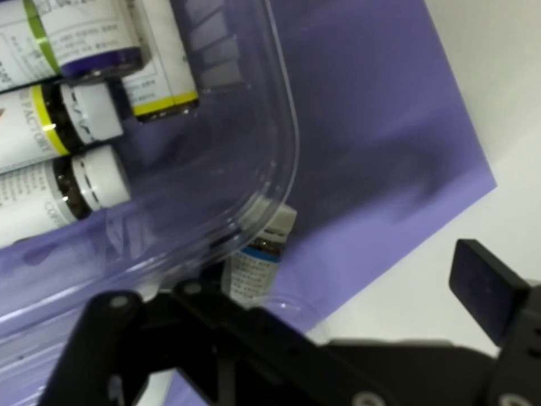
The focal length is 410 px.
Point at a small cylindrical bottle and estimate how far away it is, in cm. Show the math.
Location: (88, 26)
Edges: (52, 46), (132, 21)
Apparent size = sqrt((132 - 52)^2 + (46 - 21)^2) = 84 px
True size: about 2.4 cm
Depth = focal length * true size / apparent size = 410 * 2.4 / 84 = 11.7 cm
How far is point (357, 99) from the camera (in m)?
0.185
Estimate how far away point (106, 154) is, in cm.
13.9
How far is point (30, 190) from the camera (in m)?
0.133
